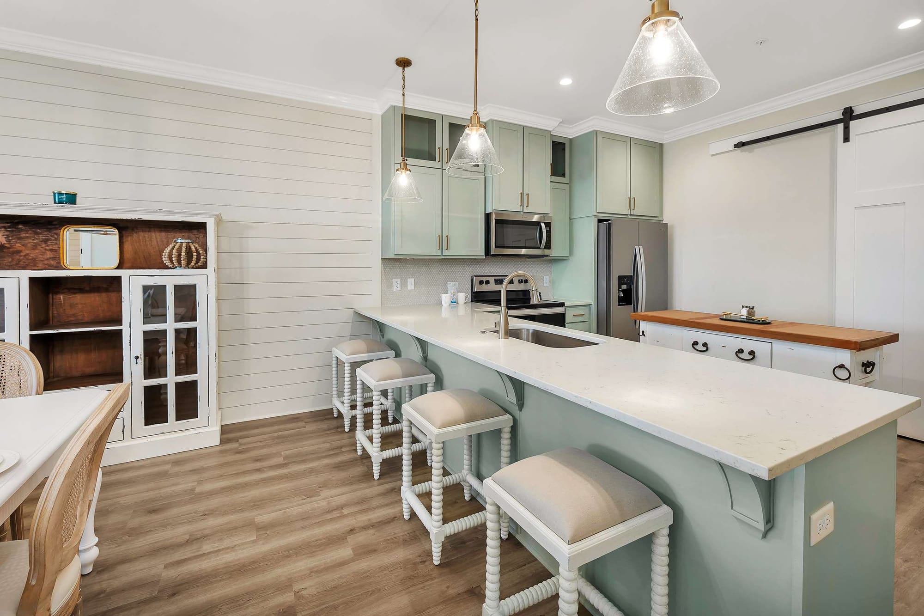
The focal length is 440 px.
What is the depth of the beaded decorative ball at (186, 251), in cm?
302.1
